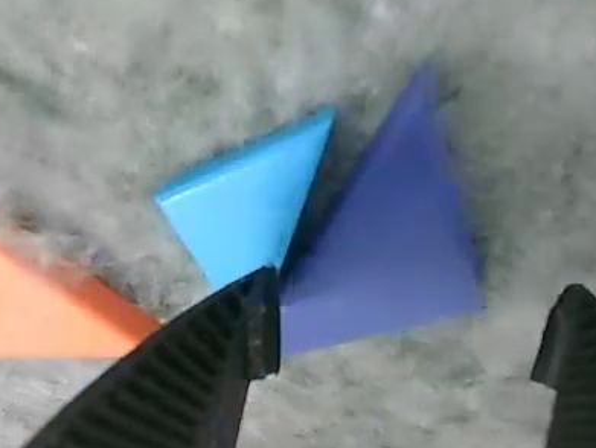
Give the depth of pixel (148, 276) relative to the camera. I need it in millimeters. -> 139 mm
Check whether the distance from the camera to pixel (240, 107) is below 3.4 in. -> No
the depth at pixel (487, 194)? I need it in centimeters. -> 12.2 cm
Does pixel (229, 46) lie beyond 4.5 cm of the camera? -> Yes
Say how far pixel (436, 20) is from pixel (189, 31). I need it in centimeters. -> 4.0 cm
